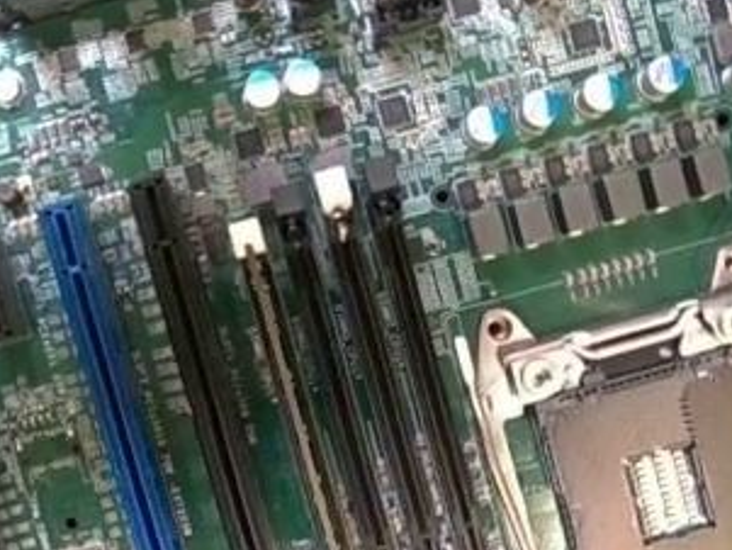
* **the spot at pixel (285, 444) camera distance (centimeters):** 21.7
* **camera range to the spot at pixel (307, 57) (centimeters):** 22.1
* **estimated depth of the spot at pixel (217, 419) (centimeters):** 20.8
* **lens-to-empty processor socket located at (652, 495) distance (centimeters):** 22.3
